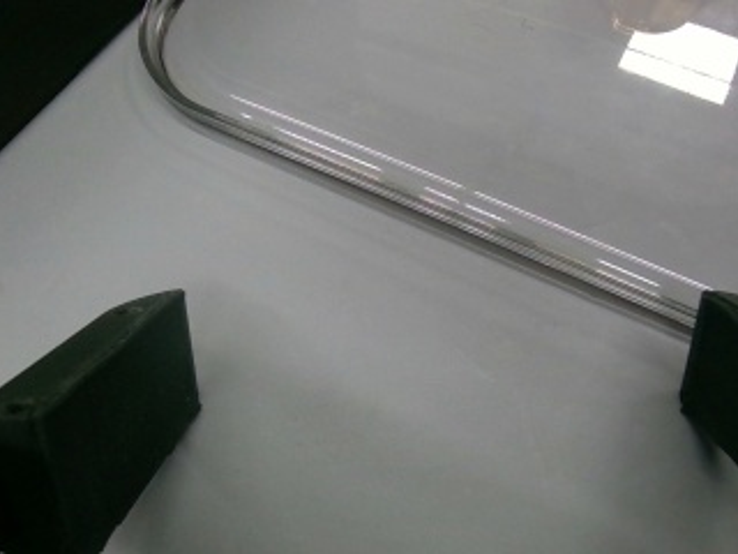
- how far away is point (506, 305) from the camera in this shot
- Roughly 5.6 in from the viewpoint.
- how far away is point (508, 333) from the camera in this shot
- Roughly 5.5 in from the viewpoint.
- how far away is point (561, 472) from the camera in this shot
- Roughly 4.9 in from the viewpoint.
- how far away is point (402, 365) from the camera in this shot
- Roughly 5.4 in from the viewpoint.
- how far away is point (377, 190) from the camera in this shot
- Roughly 6.3 in from the viewpoint.
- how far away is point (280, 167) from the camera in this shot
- Roughly 6.6 in from the viewpoint.
